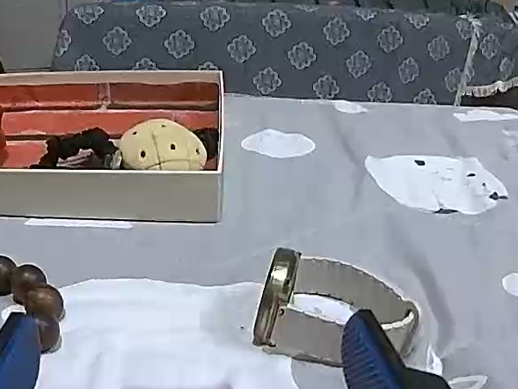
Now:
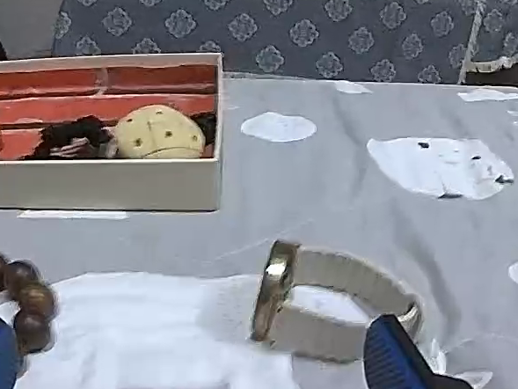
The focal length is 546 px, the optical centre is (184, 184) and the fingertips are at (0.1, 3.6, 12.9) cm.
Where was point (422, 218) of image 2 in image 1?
[418, 231]
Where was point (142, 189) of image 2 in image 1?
[146, 199]
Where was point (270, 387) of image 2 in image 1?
[272, 388]
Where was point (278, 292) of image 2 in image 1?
[280, 297]
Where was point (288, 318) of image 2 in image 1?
[289, 323]
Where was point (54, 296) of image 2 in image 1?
[61, 299]
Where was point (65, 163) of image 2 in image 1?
[71, 172]
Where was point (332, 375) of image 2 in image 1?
[332, 377]
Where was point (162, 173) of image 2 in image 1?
[165, 184]
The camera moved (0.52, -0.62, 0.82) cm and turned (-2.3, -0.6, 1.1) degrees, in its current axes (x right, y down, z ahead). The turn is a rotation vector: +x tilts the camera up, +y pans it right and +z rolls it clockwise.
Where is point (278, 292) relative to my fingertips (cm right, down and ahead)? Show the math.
Match in image 1: (280, 297)
Lens distortion: small
With the camera's turn undone = (280, 297) rotated by (2.3, 0.6, -1.1) degrees = (287, 273)
Parallax in y = 273 - 292 = -19 px
Pixels from centre = 273 - 184 = 89 px
Depth = (focal length * move down - pixels from centre * move ahead) / parallax = (546 * (-0.62) - 89 * 0.82) / (-19) = (-338.52 - 72.98) / (-19) = -411.5 / (-19) = 21.7 cm
Right of the camera = (x - centre x) * depth / focal length = (278 - 184) * 21.7 / 546 = 3.7 cm
Down from the camera = (y - centre y) * depth / focal length = (292 - 184) * 21.7 / 546 = 4.3 cm
From the fingertips = (right, down, depth) - fingertips = (3.7, 4.3, 21.7) - (0.1, 3.6, 12.9) = (3.6, 0.7, 8.8) cm
If I closed now, would that point be between the fingertips? no
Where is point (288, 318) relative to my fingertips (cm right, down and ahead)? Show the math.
Match in image 1: (289, 323)
Lens distortion: small
With the camera's turn undone = (289, 323) rotated by (2.3, 0.6, -1.1) degrees = (296, 298)
Parallax in y = 298 - 318 = -20 px
Pixels from centre = 298 - 184 = 114 px
Depth = (focal length * move down - pixels from centre * move ahead) / parallax = (546 * (-0.62) - 114 * 0.82) / (-20) = (-338.52 - 93.48) / (-20) = -432 / (-20) = 21.6 cm
Right of the camera ~ 4.3 cm
Down from the camera ~ 5.5 cm
From the fingertips = (right, down, depth) - fingertips = (4.3, 5.5, 21.6) - (0.1, 3.6, 12.9) = (4.2, 1.9, 8.7) cm
If I closed now, would that point be between the fingertips? no
